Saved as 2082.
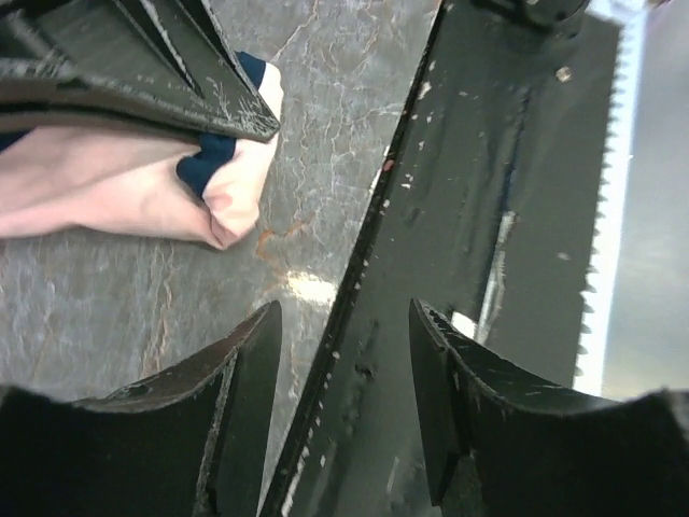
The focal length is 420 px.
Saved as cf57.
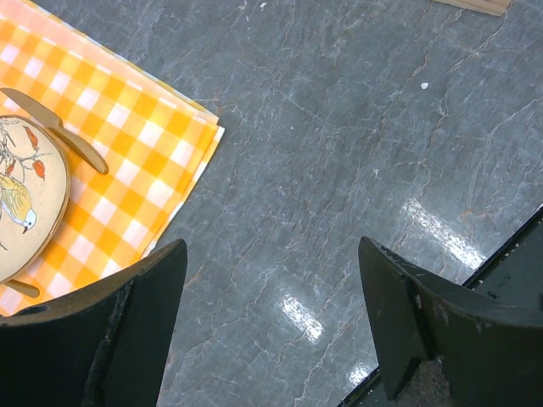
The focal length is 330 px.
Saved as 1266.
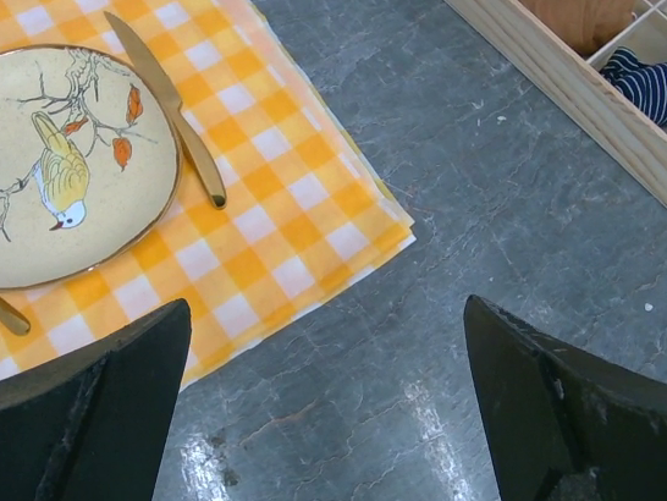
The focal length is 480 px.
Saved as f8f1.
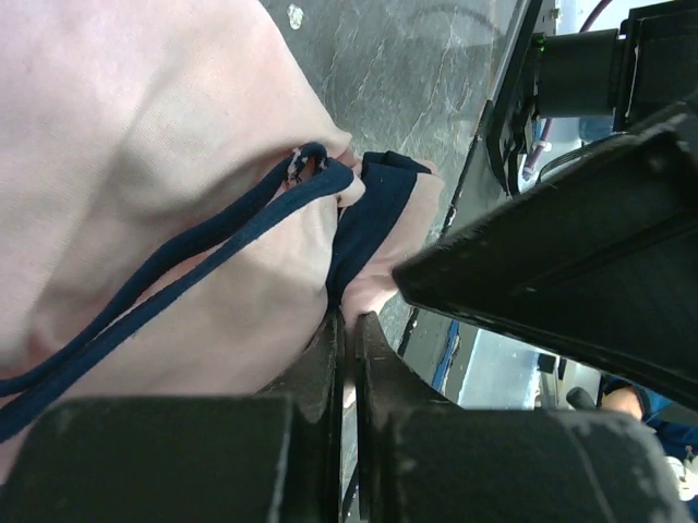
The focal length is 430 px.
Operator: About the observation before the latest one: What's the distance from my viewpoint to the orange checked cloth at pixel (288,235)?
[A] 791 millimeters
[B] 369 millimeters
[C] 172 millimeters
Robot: B
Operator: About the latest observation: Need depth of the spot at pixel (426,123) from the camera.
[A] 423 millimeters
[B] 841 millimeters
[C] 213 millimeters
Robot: C
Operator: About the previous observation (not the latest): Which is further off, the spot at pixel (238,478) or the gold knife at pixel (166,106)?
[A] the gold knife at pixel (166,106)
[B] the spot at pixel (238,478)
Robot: A
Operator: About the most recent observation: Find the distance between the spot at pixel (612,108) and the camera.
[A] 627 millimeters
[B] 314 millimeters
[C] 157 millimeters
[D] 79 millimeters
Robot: B
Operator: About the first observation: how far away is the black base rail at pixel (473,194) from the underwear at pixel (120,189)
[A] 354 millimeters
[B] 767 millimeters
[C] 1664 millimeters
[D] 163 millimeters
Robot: D
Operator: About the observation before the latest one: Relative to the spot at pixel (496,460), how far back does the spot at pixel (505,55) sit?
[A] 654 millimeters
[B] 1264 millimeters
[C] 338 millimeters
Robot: C
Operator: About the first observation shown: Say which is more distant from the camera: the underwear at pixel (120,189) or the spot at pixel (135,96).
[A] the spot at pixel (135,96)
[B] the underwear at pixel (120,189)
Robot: B
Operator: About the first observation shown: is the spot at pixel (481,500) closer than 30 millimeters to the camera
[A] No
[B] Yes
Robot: A
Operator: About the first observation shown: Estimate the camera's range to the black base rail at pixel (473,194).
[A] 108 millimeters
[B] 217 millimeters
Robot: B
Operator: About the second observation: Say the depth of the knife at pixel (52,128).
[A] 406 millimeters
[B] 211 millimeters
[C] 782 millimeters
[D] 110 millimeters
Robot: A
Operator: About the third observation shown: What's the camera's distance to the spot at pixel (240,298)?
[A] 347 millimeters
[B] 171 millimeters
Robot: A
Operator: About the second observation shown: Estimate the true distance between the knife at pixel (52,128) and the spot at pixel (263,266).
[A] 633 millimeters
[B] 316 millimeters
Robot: B
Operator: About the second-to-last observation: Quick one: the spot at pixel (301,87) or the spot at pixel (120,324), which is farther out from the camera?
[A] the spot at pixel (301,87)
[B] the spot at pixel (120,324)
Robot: A
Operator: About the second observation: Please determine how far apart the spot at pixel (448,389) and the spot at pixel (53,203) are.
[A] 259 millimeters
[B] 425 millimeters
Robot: B
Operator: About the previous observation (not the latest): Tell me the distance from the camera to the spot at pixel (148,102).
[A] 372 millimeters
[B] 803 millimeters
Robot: A
